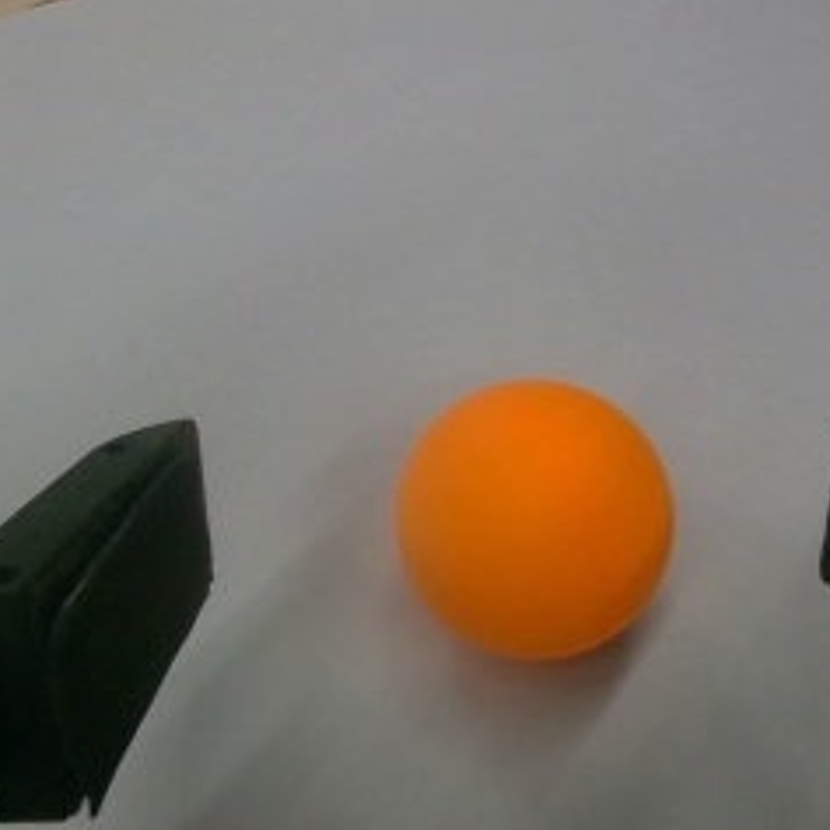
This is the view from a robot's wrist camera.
1. Wider than 8 cm? I mean the orange ball. Yes or no?
no
2. What's the z-distance of the orange ball from the camera?
around 9.7 cm
